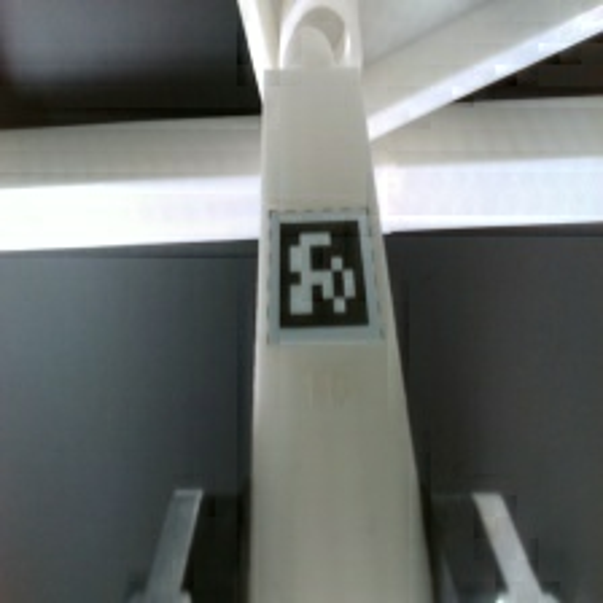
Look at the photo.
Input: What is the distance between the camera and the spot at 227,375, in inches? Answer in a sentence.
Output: The range from the camera to the spot at 227,375 is 11.2 in.
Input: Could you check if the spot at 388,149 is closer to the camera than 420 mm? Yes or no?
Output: Yes
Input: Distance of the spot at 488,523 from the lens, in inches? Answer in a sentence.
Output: From the viewpoint of this photo, the spot at 488,523 is 3.0 in away.
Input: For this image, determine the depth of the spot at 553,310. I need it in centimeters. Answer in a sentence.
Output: The distance between the lens and the spot at 553,310 is 26.2 cm.
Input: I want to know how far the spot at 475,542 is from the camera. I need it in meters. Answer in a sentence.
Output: Looking through the camera, the spot at 475,542 is about 0.073 m away.
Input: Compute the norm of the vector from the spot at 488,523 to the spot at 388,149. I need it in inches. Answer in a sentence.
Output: A straight line from the spot at 488,523 to the spot at 388,149 would be 5.1 in long.
